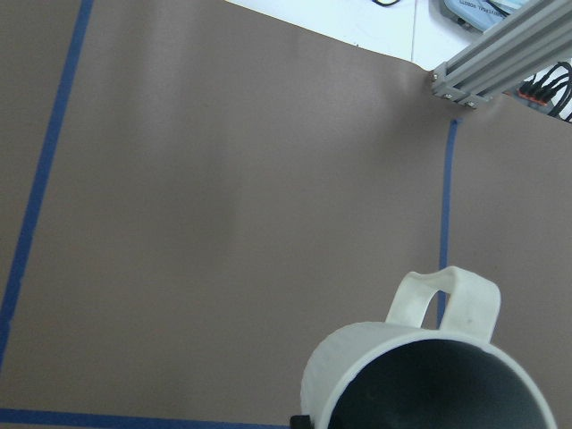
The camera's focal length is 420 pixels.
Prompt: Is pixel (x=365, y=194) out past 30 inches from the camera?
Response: no

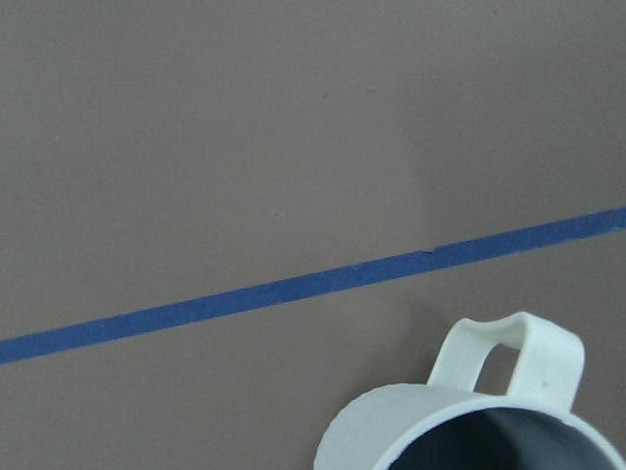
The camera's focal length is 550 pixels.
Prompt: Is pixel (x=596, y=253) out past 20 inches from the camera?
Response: no

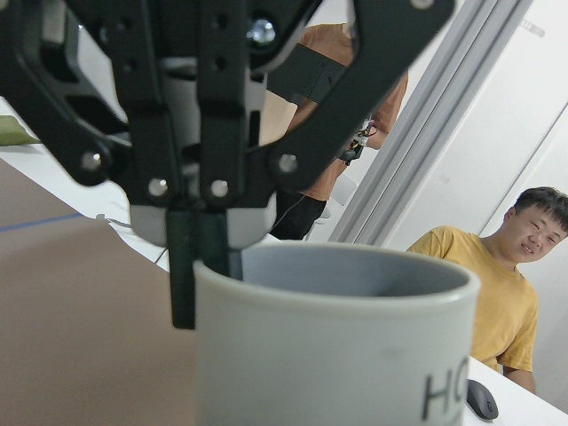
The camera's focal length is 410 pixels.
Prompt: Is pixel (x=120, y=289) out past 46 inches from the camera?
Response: no

